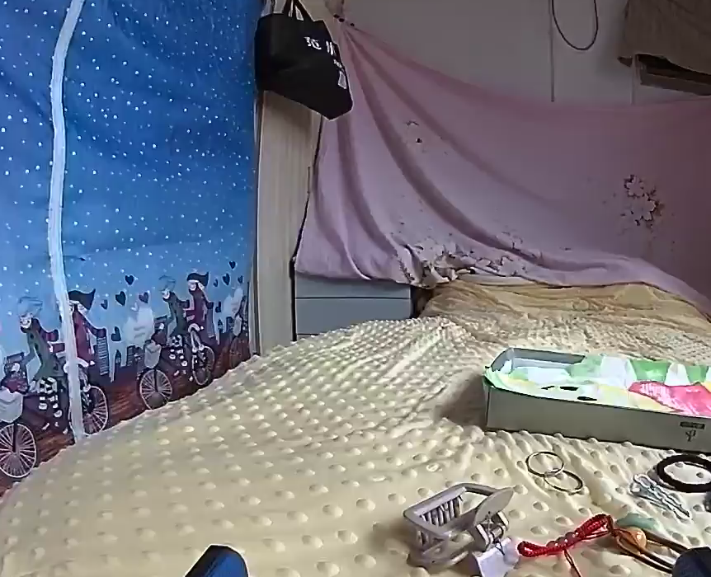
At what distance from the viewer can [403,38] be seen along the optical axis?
6.750 feet

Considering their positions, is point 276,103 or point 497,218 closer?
point 276,103

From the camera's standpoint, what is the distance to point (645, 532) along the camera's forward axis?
0.756ft

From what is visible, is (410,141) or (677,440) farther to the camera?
(410,141)

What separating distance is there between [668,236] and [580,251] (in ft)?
1.43

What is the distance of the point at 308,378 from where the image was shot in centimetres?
54.3

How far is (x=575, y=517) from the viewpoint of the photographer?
27.2 centimetres

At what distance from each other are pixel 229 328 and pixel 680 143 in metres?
1.77

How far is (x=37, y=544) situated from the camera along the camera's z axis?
20.6 cm

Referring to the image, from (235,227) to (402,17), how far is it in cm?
139.3

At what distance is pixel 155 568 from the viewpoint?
199 mm

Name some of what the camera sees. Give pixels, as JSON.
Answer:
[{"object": "blue fabric wardrobe", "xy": [16, 204]}, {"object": "box", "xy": [659, 410]}]

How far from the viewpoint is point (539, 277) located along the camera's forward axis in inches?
60.45

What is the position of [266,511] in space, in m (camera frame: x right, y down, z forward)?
(-0.055, 0.122, 0.265)

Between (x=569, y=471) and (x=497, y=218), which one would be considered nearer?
(x=569, y=471)

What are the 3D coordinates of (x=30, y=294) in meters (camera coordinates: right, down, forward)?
(-0.537, -0.025, 0.713)

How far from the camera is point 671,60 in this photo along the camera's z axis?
159.2cm

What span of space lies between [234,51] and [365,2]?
114.7 centimetres
